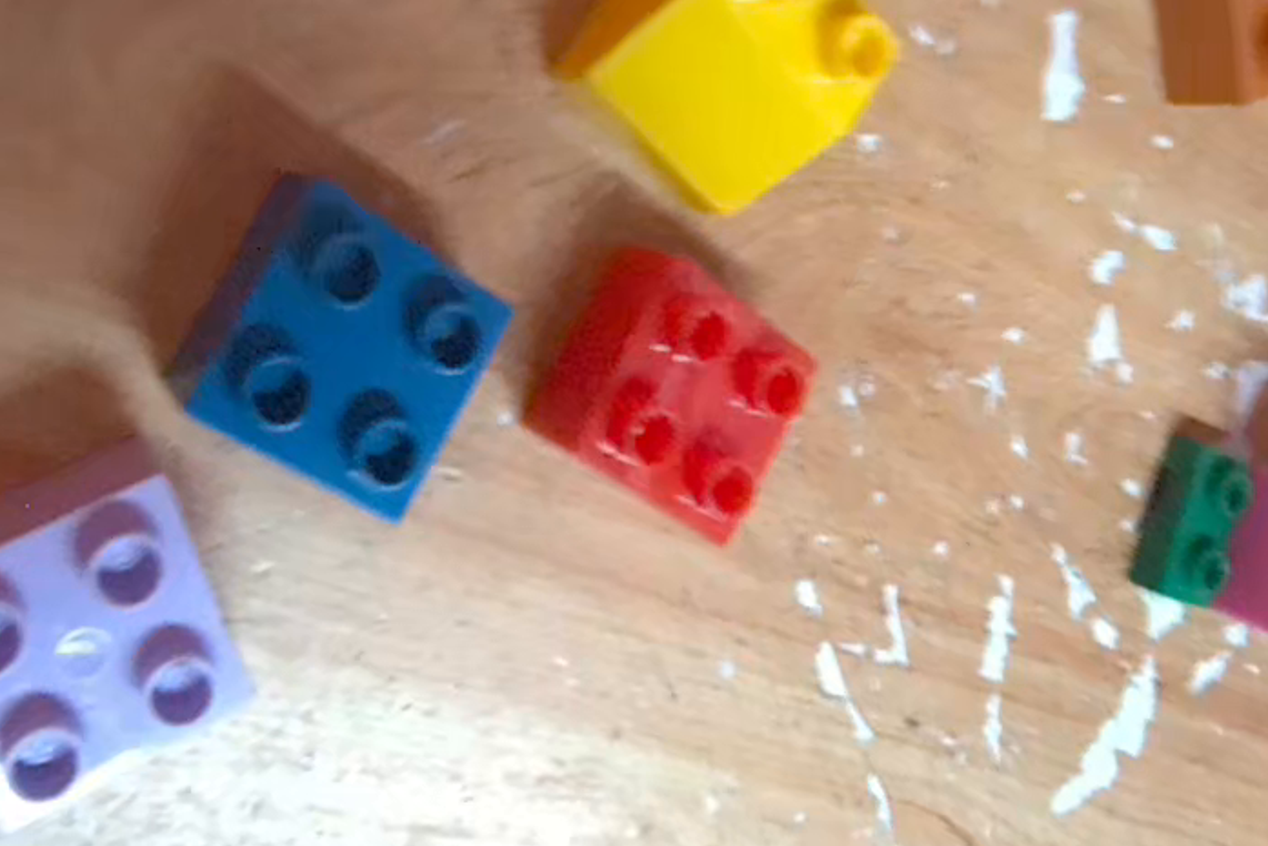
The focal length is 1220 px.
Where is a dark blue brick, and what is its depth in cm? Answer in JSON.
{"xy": [346, 348], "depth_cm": 15.4}
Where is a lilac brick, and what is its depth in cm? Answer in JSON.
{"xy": [70, 641], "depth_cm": 14.1}
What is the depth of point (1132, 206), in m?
0.248
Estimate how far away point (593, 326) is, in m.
0.184
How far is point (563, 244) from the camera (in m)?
0.188
